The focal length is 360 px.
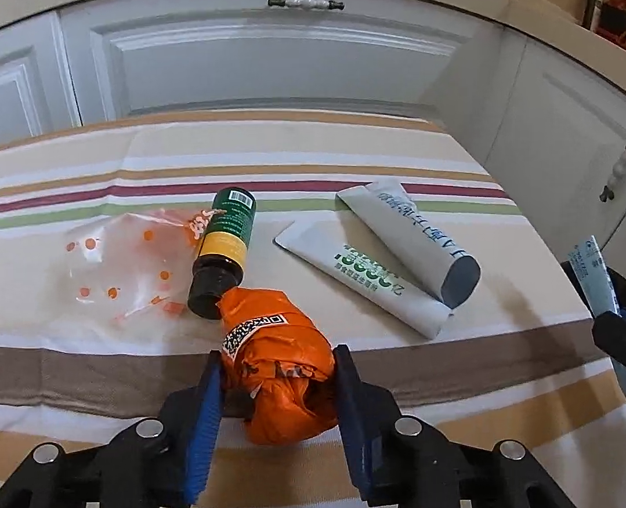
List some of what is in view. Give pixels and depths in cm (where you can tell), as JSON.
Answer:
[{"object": "crumpled orange wrapper", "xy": [278, 352], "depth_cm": 10.0}, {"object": "clear orange-dotted bag", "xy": [115, 265]}, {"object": "dark green bottle", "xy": [224, 245], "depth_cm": 15.2}]

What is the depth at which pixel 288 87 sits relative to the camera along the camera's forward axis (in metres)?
0.57

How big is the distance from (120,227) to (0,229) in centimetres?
13.1

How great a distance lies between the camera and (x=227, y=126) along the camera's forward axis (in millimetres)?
279

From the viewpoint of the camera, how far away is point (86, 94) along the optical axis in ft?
1.56

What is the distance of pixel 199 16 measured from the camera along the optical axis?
1.448 ft

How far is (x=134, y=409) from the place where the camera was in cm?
11.4

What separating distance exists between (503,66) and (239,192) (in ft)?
2.28

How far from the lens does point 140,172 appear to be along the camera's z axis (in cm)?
22.2

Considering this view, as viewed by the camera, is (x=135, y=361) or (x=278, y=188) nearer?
(x=135, y=361)

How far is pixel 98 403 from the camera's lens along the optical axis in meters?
0.11

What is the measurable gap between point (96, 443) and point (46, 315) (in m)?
0.07

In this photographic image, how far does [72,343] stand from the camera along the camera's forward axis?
0.13 meters

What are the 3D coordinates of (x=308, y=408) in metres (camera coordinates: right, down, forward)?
(-0.001, 0.047, 0.101)

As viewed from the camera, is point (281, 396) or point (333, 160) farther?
point (333, 160)

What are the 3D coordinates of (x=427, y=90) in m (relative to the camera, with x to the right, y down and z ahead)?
(0.233, -0.326, 0.634)

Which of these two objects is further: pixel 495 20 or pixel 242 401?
pixel 495 20

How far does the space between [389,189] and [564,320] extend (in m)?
0.14
